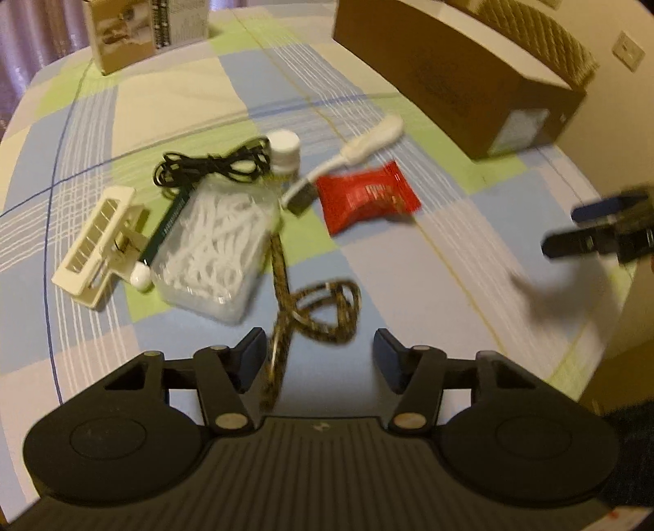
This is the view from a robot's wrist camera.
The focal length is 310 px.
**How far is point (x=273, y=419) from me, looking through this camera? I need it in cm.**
6.1 centimeters, roughly.

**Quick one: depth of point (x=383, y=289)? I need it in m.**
About 0.201 meters from the camera.

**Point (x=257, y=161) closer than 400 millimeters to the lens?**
yes

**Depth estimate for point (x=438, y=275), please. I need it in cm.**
Its depth is about 21.3 centimeters.

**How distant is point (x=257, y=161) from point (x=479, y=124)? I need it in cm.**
About 23.2 centimeters.

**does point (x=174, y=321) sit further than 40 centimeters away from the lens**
no

